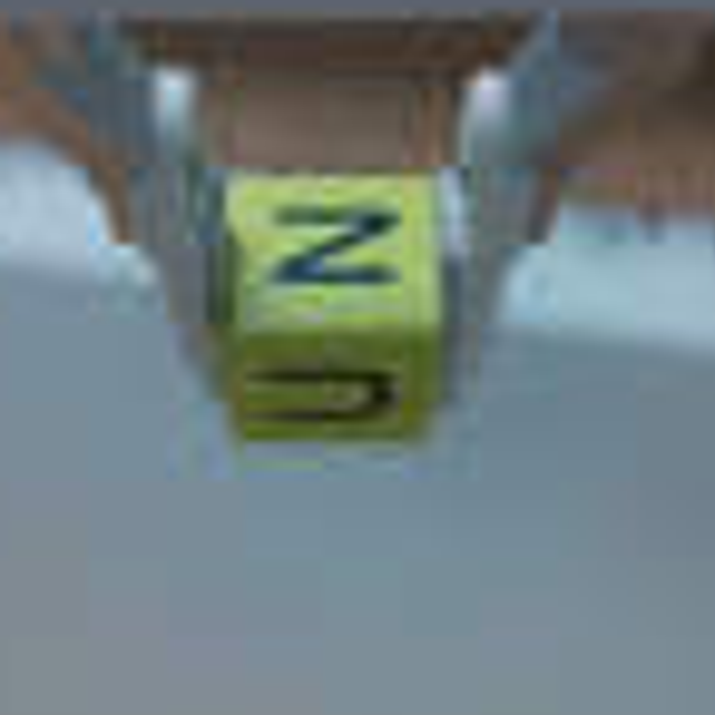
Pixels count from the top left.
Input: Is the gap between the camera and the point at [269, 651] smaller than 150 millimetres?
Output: No.
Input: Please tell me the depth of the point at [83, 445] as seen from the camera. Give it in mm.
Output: About 294 millimetres.
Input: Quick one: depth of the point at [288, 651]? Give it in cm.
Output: About 31.5 centimetres.
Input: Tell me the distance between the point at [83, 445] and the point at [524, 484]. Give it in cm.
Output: About 12.4 centimetres.
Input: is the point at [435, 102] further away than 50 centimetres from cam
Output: No.
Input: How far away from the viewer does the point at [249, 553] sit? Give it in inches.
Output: About 11.8 inches.
